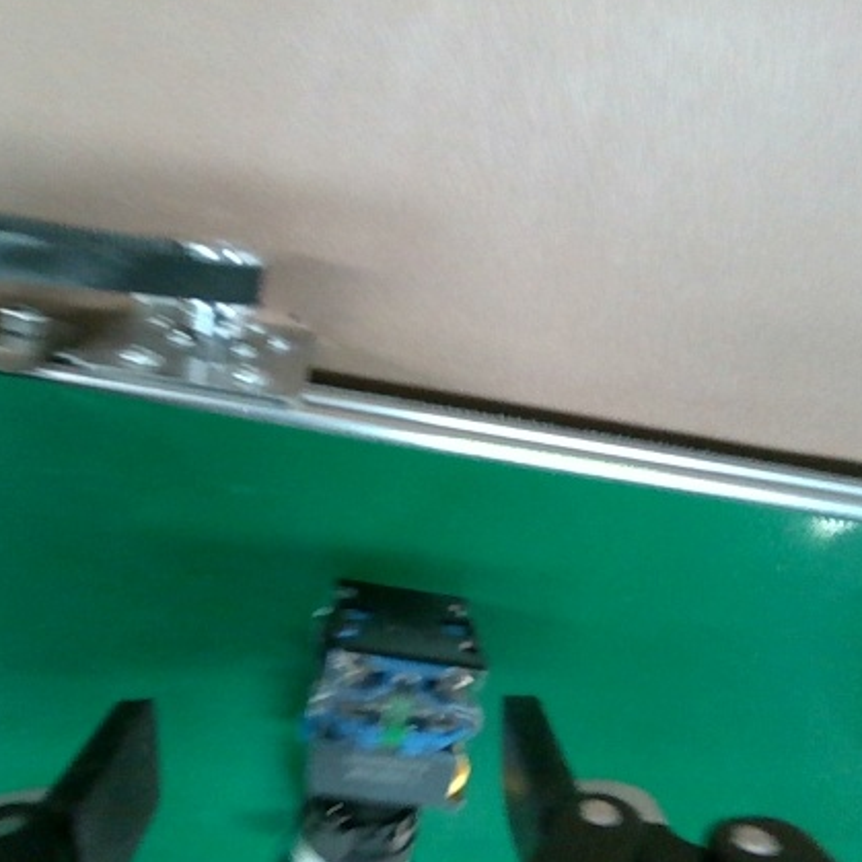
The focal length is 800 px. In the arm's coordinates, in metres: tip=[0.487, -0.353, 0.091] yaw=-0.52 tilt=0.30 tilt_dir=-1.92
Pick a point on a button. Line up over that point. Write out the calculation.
Button: pixel (393, 700)
Going straight down, the gripper lands at: (330, 712)
Error right in the image ≈ 0.013 m
Error up in the image ≈ 0.002 m
Image right, in the arm's axes = (cos(yaw), sin(yaw)) = (cos(-0.52), sin(-0.52)) = (0.868, -0.497)
Image up, in the arm's axes = (-sin(yaw), cos(yaw)) = (0.497, 0.868)
Move = error right × image right + error up × image up = 0.013 × (0.868, -0.497) + 0.002 × (0.497, 0.868) = (0.012, -0.005) m
Goal = tip + move = (0.487, -0.353) + (0.012, -0.005) = (0.499, -0.358) m
Distance to move = √(0.012² + (-0.005)²) = 0.013 m
Lined up already (within 0.02 m)? 0.013 < 0.02, so yes
